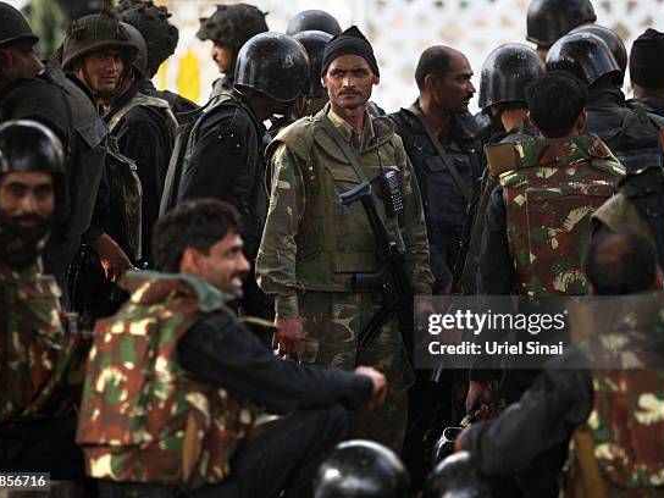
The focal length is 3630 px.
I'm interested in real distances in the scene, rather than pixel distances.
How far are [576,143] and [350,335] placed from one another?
1.83 m

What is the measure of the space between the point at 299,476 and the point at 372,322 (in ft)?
12.1

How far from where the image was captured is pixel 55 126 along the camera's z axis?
47.8 ft

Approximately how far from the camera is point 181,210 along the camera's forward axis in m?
12.0

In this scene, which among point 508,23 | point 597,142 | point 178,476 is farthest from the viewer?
point 508,23

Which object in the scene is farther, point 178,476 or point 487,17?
point 487,17

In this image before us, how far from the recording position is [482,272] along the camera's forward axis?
14.5 m

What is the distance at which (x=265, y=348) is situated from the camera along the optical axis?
11868 mm

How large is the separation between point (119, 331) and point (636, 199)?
211 centimetres

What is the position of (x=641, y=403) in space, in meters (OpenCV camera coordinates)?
(0.98, 0.49, 11.49)

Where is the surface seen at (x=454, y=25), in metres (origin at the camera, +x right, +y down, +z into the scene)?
(1.01, -1.85, 30.01)

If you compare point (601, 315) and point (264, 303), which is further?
point (264, 303)

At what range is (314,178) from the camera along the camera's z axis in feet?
51.7

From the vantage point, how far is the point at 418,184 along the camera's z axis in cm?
1697

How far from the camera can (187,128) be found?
672 inches

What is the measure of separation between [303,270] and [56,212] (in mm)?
2524

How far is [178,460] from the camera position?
1163cm

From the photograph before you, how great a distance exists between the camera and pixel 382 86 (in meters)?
29.4

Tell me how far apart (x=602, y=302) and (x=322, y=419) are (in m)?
1.10

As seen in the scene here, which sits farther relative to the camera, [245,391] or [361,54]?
[361,54]

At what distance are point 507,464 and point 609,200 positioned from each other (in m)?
1.74

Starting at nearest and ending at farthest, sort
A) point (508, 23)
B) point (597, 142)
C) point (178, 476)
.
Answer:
1. point (178, 476)
2. point (597, 142)
3. point (508, 23)

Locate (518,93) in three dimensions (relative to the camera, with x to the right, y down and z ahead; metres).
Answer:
(0.91, -0.76, 17.82)
